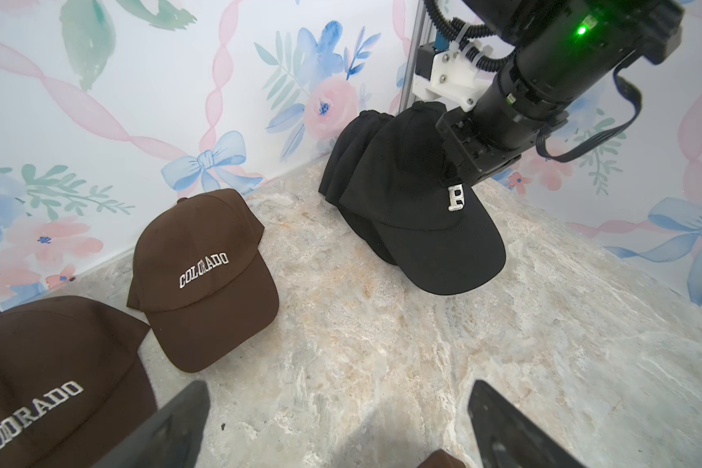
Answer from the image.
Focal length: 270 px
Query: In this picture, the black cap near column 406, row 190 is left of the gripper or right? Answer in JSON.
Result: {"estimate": "right"}
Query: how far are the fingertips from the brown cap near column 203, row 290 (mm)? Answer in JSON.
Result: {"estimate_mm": 311}
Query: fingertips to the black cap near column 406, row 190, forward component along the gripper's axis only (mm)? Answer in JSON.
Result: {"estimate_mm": 300}
